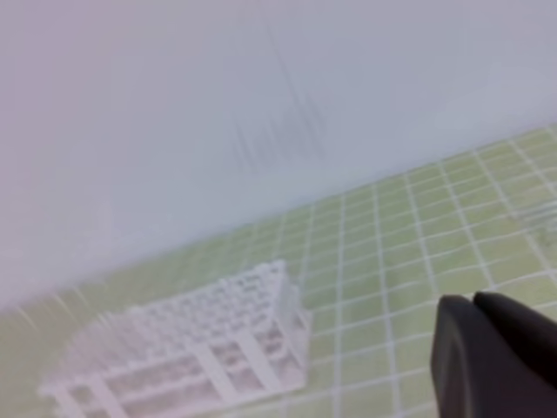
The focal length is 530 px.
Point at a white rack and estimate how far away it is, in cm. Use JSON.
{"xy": [223, 344], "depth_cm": 44.4}
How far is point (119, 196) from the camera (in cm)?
87.8
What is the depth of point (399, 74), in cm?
73.7
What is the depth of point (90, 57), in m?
0.781
